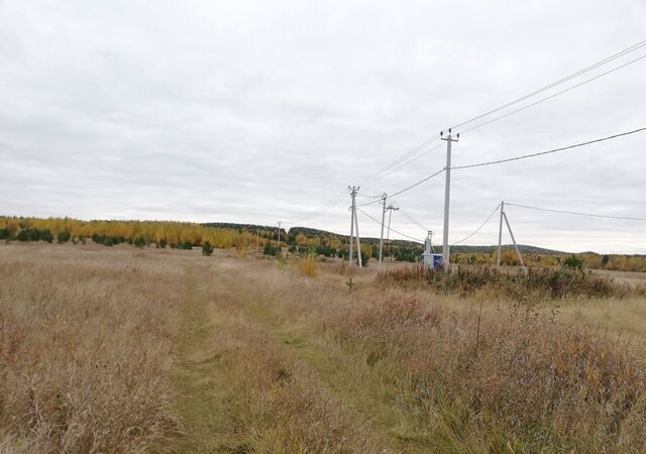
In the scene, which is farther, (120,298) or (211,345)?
(120,298)

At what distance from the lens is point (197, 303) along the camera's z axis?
13836 mm

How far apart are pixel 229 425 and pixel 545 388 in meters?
3.76

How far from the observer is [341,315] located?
9820 mm

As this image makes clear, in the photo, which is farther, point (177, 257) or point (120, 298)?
point (177, 257)

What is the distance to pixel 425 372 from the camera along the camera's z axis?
5.67 metres

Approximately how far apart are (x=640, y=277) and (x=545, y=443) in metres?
53.9

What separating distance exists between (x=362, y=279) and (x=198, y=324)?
13.3 metres

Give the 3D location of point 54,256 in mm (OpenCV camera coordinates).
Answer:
(-22989, 2545, 32688)

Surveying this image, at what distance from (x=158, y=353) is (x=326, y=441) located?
3.74 m

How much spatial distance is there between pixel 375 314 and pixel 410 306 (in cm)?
89

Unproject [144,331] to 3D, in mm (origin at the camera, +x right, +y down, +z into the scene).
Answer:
(-3624, 2125, 7781)

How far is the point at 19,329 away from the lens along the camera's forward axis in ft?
18.6

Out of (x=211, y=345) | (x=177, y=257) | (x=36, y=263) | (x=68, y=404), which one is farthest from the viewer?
(x=177, y=257)

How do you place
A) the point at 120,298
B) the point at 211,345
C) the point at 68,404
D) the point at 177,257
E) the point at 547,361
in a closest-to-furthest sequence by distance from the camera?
1. the point at 68,404
2. the point at 547,361
3. the point at 211,345
4. the point at 120,298
5. the point at 177,257

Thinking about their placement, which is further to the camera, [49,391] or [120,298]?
[120,298]

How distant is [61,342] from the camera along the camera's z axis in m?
5.61

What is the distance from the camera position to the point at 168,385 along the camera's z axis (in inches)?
204

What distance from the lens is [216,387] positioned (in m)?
5.61

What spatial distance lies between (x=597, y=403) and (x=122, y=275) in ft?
54.2

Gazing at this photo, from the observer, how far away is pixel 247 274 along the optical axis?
25.0 meters

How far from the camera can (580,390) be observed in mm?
4438

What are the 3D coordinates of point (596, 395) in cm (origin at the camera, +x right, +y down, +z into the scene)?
(327, 203, 459)
